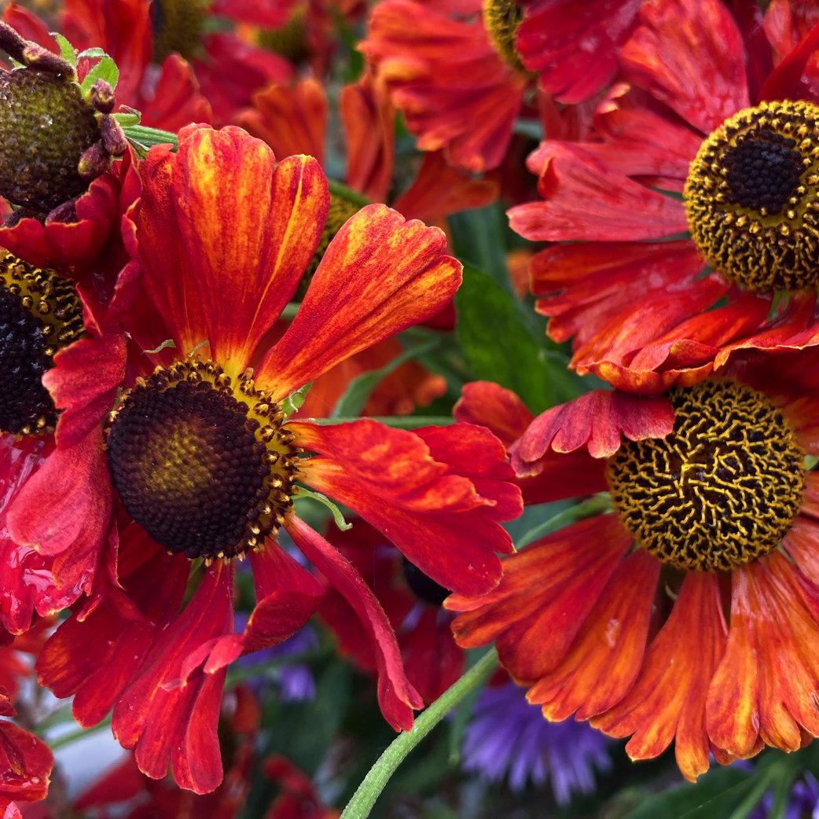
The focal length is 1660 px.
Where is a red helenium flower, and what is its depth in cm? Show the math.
Position in the image: (244, 447)
Endpoints: (164, 773), (310, 160)
Size in the image = sqrt((310 - 164)**2 + (773 - 160)**2) = 630 px
Physical size ~ 6.1 cm
Depth = focal length * physical size / size in the image = 1660 * 6.1 / 630 = 16.1 cm
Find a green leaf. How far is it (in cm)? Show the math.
Position in the image: (501, 340)
Endpoints: (463, 272), (544, 409)
Size in the image = sqrt((544 - 463)**2 + (409 - 272)**2) = 159 px
Physical size ~ 1.9 cm
Depth = focal length * physical size / size in the image = 1660 * 1.9 / 159 = 19.8 cm
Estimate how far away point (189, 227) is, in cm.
15.8
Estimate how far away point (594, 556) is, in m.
0.18
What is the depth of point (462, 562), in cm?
15.4
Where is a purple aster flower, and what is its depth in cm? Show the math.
Position in the image: (530, 744)
Endpoints: (470, 722), (605, 769)
Size in the image = sqrt((605 - 470)**2 + (769 - 722)**2) = 143 px
Physical size ~ 2.2 cm
Depth = focal length * physical size / size in the image = 1660 * 2.2 / 143 = 25.5 cm
